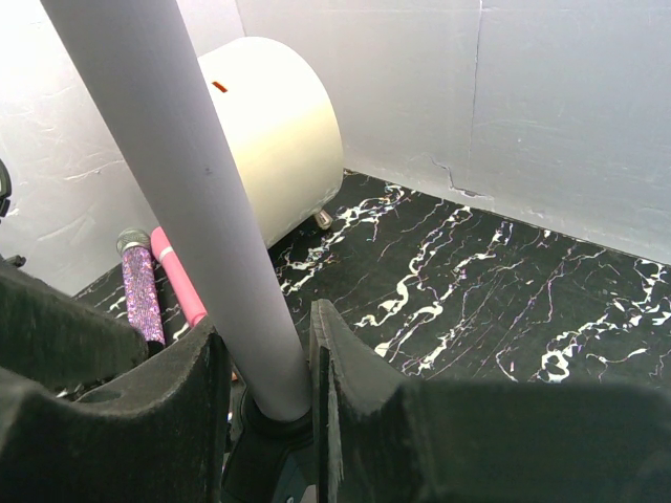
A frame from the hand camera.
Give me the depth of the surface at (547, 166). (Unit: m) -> Roughly 0.548 m from the viewpoint.
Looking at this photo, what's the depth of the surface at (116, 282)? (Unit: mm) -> Estimated at 636 mm.
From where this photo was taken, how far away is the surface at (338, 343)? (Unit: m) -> Looks like 0.102 m.
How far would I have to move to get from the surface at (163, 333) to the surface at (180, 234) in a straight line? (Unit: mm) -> That's roughly 478 mm.
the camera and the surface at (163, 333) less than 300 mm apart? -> Nope
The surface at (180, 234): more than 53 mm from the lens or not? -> Yep
